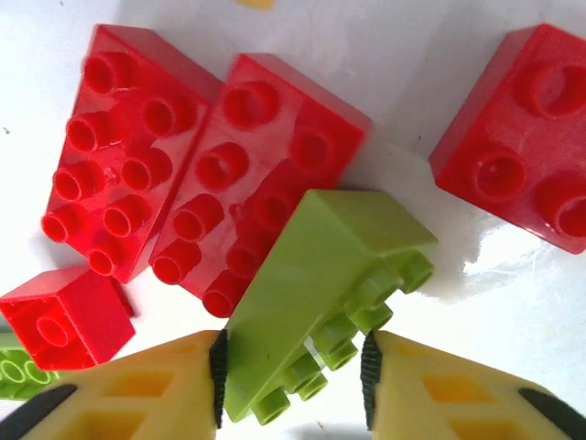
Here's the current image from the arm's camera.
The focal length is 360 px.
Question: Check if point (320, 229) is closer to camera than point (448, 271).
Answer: Yes

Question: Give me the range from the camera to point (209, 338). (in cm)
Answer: ~8.4 cm

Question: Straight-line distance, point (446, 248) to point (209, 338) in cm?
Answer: ~6.5 cm

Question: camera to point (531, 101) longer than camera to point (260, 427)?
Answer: No

